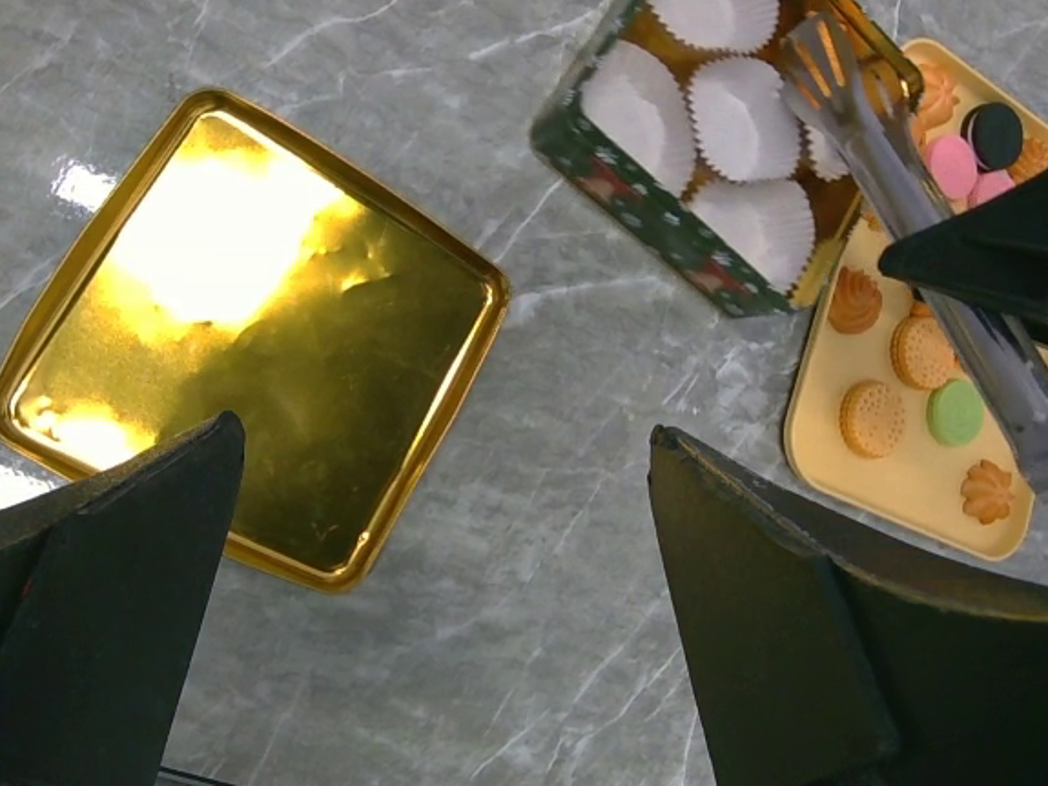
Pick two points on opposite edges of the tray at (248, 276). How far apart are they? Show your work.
True size ≈ 18.2 cm
Opposite edges: (76, 244), (436, 444)
Apparent size = √((436 − 76)² + (444 − 244)²) = 412 px
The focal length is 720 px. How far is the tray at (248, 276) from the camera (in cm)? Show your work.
Distance = focal length × true size ÷ apparent size = 720 × 18.2 ÷ 412 = 31.8 cm
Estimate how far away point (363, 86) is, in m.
0.347
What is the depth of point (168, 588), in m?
0.115
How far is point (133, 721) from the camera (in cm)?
10.4
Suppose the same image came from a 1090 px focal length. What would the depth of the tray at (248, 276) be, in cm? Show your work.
Distance = focal length × true size ÷ apparent size = 1090 × 18.2 ÷ 412 = 48.2 cm
